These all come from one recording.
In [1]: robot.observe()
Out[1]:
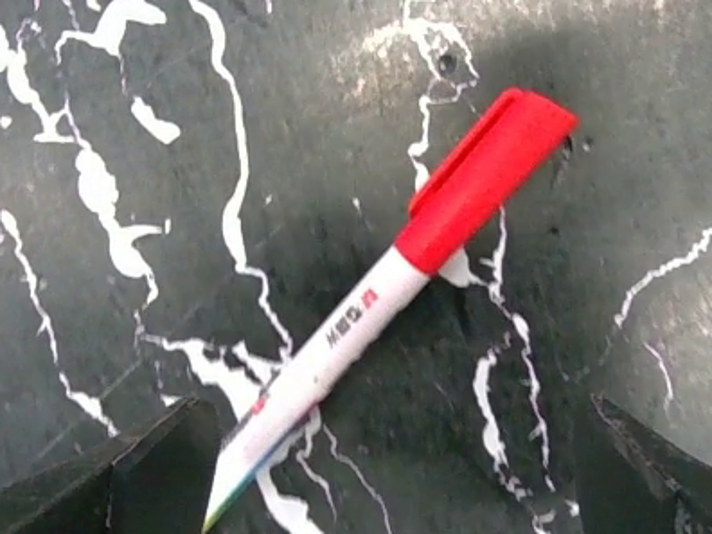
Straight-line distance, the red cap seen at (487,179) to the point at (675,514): 0.080m.
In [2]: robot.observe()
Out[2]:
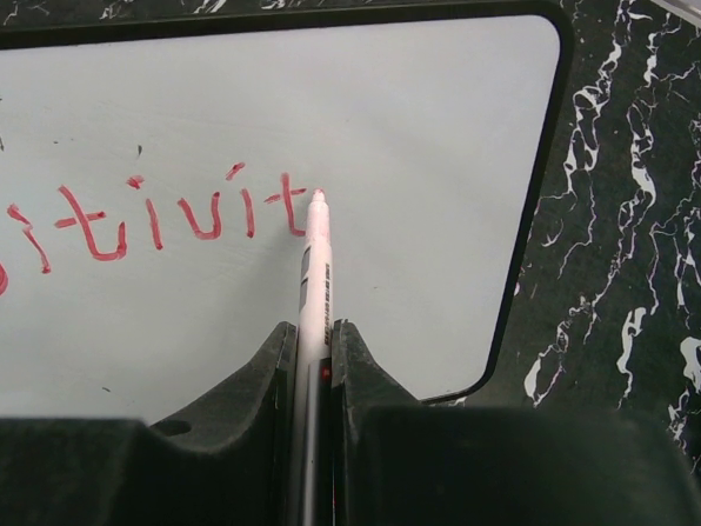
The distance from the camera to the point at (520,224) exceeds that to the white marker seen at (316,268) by 0.067m.
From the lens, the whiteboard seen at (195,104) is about 0.168m away.
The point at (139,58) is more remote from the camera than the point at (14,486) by 0.125m.
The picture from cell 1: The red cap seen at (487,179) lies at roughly 0.149m from the camera.
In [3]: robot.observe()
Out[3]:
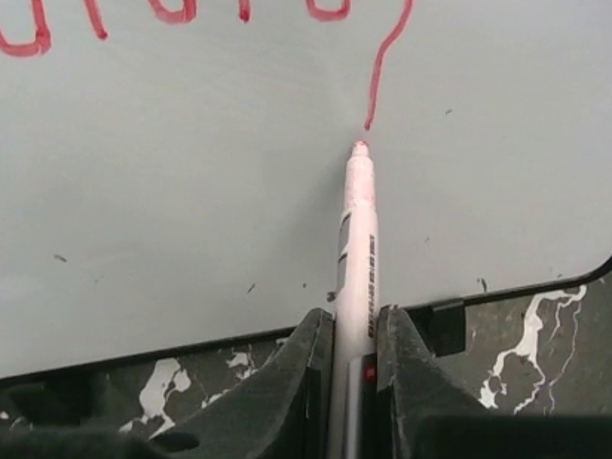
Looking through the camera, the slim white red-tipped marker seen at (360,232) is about 0.159m away.
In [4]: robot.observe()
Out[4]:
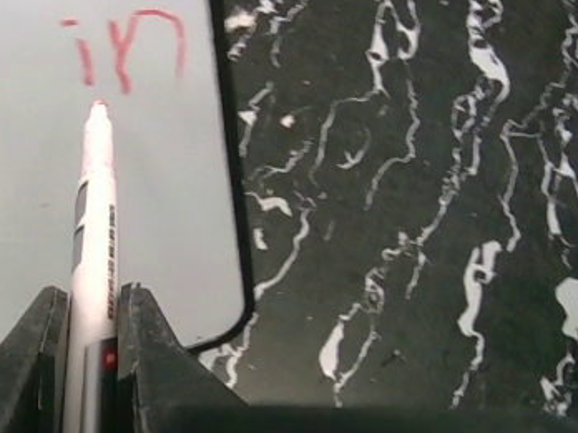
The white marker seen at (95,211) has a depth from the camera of 0.150m.
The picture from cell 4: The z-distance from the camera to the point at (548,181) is 0.413m.
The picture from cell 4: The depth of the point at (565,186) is 0.414m.
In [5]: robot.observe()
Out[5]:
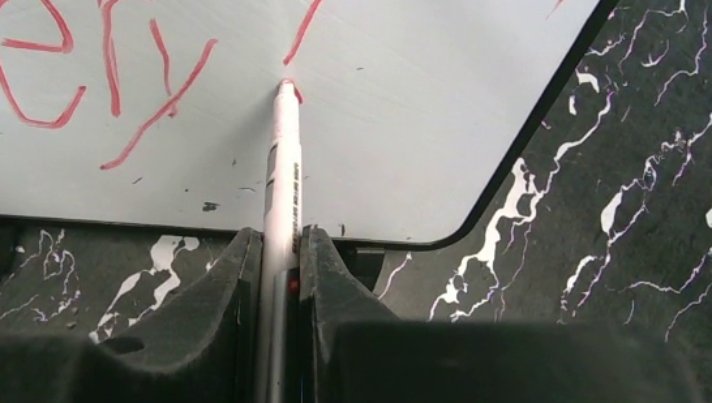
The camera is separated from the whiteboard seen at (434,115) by 0.204m.
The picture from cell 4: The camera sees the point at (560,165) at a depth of 0.418m.
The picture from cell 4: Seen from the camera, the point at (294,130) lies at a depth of 0.387m.
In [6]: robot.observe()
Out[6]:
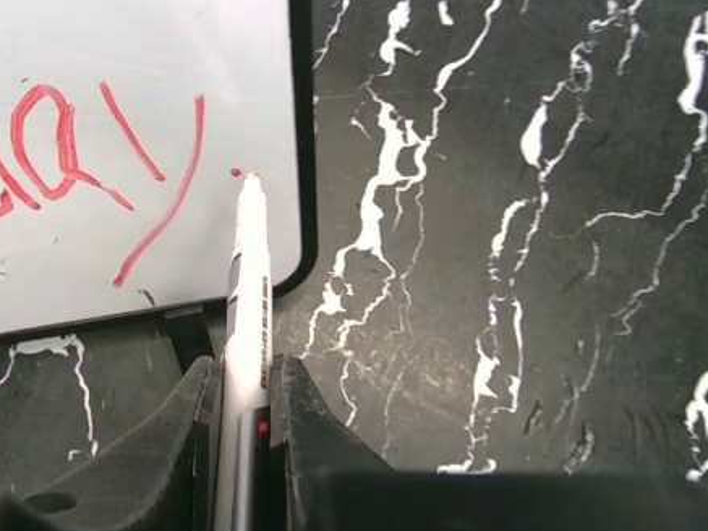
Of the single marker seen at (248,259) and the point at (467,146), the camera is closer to the single marker seen at (248,259).
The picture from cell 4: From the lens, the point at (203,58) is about 0.238m away.
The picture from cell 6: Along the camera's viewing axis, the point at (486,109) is 0.297m out.
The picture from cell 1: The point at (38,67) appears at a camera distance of 0.172m.
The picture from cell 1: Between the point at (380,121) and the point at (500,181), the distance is 0.029m.
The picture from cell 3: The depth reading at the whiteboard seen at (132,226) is 0.207m.
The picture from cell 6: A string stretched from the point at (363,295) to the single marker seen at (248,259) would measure 0.118m.
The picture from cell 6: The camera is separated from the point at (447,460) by 0.267m.
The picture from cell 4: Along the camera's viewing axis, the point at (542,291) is 0.392m out.
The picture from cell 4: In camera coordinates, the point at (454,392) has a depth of 0.364m.
